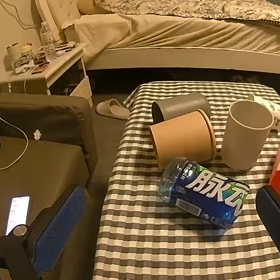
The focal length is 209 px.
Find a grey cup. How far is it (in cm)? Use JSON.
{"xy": [181, 107], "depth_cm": 37.6}
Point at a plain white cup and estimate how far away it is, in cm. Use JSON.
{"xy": [247, 134], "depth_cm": 28.1}
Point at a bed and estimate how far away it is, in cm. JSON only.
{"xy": [194, 31], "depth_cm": 118.6}
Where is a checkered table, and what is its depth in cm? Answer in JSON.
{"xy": [178, 261], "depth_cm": 22.4}
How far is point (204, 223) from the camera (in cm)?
26.8
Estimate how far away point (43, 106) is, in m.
0.646
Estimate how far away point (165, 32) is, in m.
1.199
